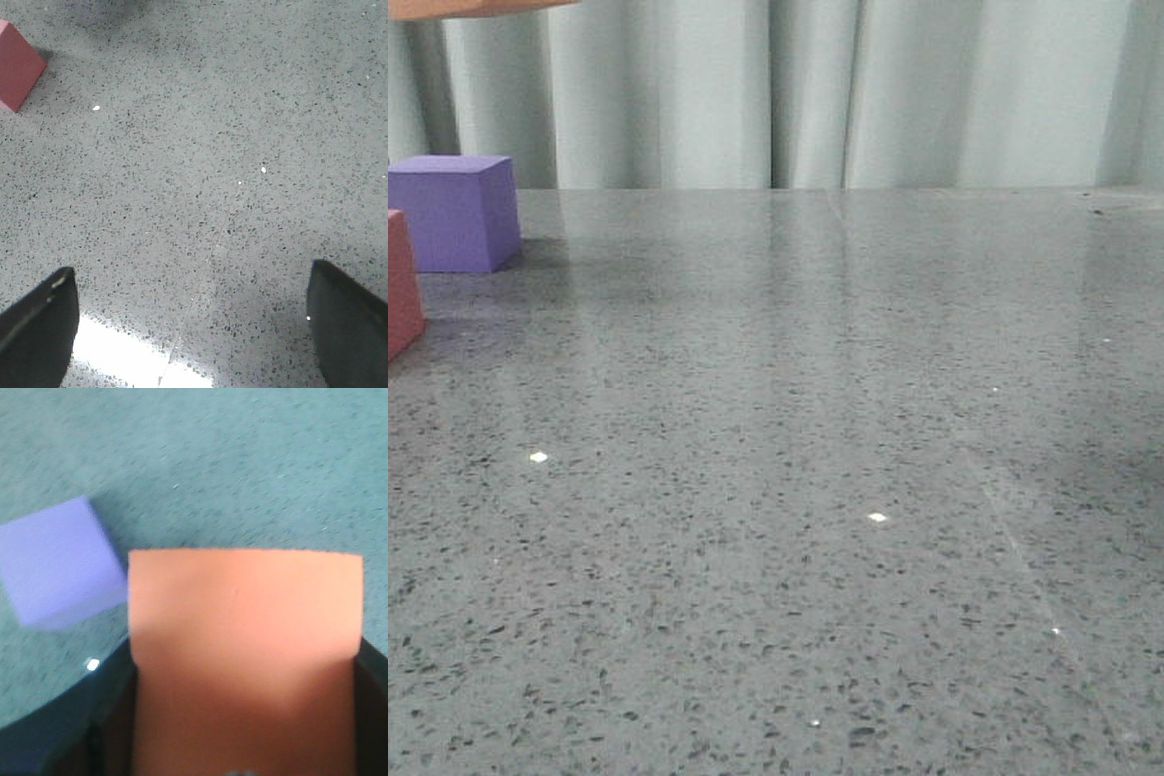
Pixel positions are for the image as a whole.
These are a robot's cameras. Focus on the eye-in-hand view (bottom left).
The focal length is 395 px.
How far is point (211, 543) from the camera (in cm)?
30.8
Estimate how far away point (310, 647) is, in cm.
9.6
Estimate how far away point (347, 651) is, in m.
0.097
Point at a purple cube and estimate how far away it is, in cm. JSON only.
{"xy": [52, 561], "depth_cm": 23.0}
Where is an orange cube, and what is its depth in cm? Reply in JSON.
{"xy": [244, 655], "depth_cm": 9.4}
